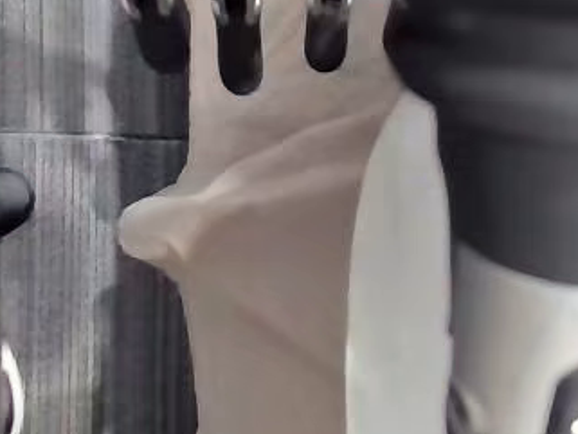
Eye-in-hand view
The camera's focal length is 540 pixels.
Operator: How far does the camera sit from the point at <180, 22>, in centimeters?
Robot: 14.3 cm.
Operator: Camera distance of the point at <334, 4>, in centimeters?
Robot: 14.7 cm.
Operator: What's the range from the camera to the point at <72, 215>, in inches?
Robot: 23.8 in.
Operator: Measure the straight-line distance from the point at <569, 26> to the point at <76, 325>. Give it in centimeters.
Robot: 64.7 cm.
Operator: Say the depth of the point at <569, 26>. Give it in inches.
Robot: 2.1 in.
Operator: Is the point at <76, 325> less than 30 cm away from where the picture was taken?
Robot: Nope.
